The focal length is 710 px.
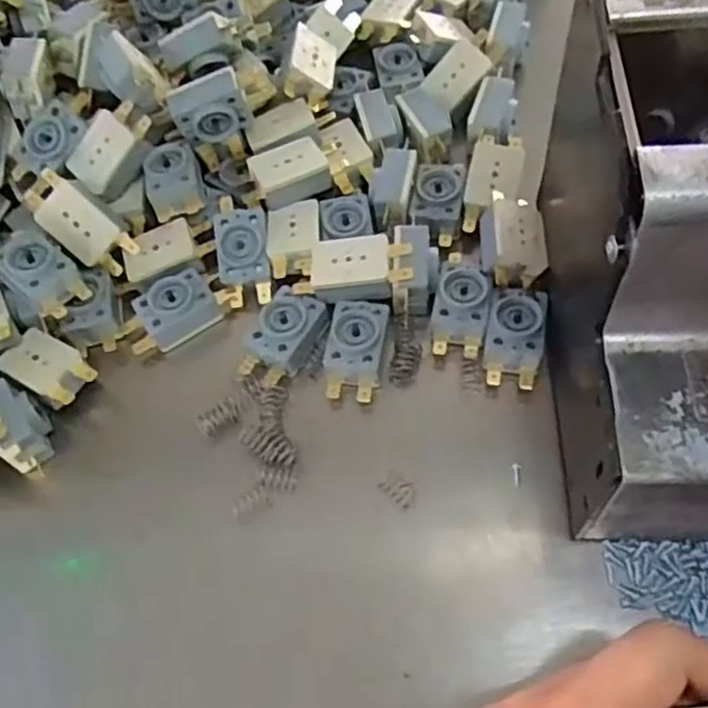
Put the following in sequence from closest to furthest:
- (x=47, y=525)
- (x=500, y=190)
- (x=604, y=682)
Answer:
(x=604, y=682) < (x=47, y=525) < (x=500, y=190)

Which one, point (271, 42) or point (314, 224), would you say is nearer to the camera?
point (314, 224)

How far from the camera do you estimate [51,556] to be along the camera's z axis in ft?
1.049

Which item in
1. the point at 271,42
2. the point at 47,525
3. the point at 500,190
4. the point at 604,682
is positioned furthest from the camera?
the point at 271,42

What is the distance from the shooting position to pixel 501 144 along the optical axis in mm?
383

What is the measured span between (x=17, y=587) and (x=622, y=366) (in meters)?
0.270

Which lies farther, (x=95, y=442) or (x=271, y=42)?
(x=271, y=42)

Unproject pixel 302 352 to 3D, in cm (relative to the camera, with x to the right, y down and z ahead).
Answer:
(-2.5, -0.1, 34.1)

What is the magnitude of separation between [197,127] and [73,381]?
143mm

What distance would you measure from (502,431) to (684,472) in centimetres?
11.1

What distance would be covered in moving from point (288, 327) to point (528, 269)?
118 millimetres

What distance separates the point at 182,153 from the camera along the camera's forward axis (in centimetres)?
36.7

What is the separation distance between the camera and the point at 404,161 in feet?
1.219

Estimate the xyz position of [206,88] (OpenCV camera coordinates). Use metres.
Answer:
(-0.075, -0.135, 0.359)

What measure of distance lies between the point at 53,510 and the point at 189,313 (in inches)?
4.46

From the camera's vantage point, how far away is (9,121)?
377 mm

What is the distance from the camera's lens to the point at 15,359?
0.342 metres

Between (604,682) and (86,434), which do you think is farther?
(86,434)

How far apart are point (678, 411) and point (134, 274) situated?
26.6 centimetres

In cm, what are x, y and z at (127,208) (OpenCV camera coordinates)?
(-12.2, -7.8, 38.1)

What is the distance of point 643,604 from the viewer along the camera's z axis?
0.913ft

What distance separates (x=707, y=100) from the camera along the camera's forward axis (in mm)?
284

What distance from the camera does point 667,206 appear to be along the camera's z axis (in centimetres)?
19.7
